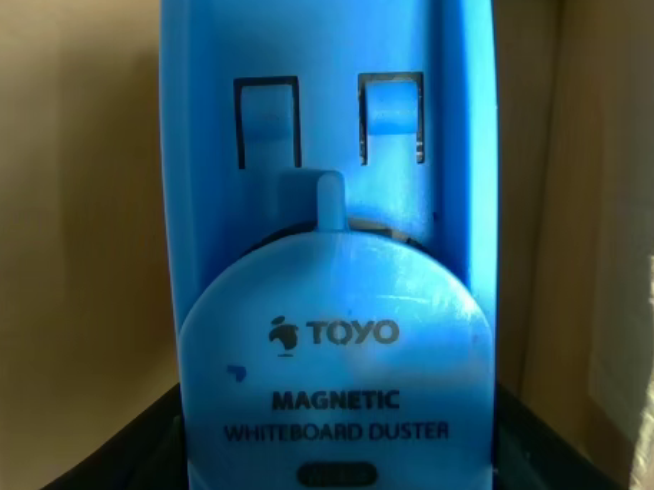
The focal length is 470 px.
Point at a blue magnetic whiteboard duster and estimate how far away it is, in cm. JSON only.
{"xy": [332, 161], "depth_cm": 7.8}
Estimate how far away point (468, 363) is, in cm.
7.1
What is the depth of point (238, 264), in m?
0.071
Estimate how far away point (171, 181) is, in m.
0.075
